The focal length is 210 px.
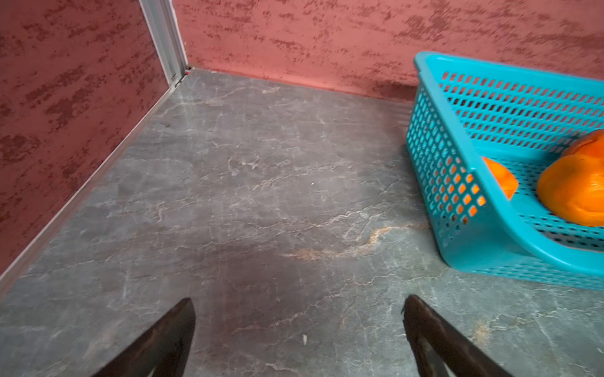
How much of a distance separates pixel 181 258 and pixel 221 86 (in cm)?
28.5

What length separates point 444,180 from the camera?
206mm

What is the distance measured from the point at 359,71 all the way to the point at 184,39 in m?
0.332

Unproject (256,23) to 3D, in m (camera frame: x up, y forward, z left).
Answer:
(0.262, 0.361, 0.075)

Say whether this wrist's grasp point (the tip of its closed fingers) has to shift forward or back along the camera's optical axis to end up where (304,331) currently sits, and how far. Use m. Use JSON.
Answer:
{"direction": "forward", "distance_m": 0.076}

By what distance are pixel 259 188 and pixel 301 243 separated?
8.0 centimetres

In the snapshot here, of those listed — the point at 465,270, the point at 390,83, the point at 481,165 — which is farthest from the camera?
the point at 390,83

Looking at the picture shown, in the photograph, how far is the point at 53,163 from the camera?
0.238 meters

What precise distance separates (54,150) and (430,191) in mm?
425

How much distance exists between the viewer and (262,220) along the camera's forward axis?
225 millimetres

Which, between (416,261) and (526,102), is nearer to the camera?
(416,261)

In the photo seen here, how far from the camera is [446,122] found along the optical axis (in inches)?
7.11

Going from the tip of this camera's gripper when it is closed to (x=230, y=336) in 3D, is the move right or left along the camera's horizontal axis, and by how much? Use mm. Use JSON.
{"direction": "left", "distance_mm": 54}

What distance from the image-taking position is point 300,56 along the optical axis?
1.285ft

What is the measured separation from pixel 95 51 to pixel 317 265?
0.369 meters

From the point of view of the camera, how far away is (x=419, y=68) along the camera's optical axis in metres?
0.243

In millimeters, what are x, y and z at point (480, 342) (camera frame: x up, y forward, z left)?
(-125, 181, -155)

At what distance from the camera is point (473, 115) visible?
1.009 feet

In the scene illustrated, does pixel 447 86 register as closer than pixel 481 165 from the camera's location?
No

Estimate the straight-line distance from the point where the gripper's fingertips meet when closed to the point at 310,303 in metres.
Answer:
0.100

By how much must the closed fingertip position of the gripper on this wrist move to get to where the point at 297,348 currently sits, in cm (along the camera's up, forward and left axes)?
(-6.8, 6.9, 0.2)

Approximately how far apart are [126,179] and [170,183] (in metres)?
0.047

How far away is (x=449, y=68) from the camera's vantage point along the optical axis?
0.899 feet

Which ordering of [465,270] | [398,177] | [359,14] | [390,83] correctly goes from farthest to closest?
[390,83] > [359,14] > [398,177] > [465,270]

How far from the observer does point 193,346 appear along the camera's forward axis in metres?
0.158

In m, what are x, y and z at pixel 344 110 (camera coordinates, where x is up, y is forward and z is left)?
(0.123, 0.364, -0.077)

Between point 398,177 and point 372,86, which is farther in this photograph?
point 372,86
